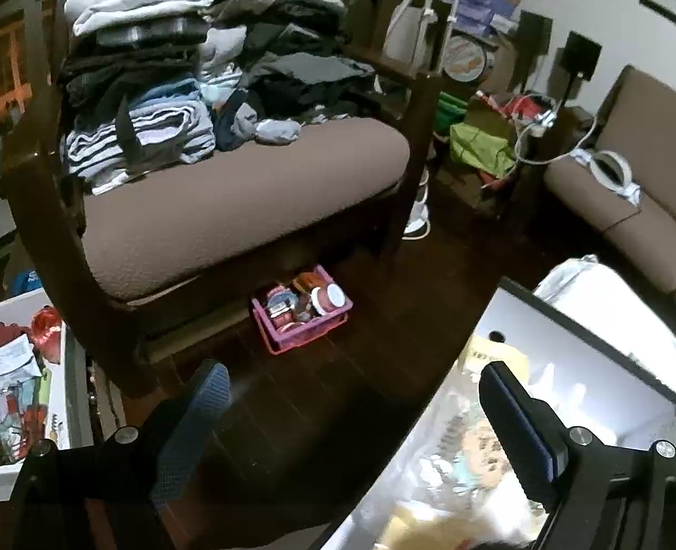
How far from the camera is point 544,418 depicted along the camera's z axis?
7.3 cm

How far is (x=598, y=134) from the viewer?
1.141 meters

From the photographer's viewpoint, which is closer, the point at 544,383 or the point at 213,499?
the point at 544,383

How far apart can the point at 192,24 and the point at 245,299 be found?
599 mm

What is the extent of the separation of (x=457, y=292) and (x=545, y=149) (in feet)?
2.033

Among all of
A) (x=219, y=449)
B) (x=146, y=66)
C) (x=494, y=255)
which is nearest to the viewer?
(x=146, y=66)

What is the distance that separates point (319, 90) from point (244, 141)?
0.195 metres

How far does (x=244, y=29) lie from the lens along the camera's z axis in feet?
1.890

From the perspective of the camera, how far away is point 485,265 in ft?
3.697

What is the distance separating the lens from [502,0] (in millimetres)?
1114

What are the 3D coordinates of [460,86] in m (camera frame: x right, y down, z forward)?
(0.577, -0.906, 1.380)

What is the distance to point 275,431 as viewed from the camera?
0.670 meters

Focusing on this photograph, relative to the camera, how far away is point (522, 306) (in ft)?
1.021

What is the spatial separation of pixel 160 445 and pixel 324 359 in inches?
29.52

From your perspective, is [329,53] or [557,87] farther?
[557,87]

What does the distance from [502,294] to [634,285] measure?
0.939 metres

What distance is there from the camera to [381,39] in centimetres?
82.7

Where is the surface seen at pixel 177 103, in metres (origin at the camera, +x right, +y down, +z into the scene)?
(-0.260, -0.273, 0.454)

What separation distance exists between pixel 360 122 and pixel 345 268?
0.436 m

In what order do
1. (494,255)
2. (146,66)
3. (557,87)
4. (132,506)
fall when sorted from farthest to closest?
(557,87) > (494,255) > (146,66) > (132,506)

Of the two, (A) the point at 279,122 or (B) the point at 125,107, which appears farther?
(A) the point at 279,122

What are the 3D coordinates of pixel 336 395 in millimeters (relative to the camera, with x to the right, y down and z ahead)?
(-5, 274, 744)

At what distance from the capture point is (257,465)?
0.614 m
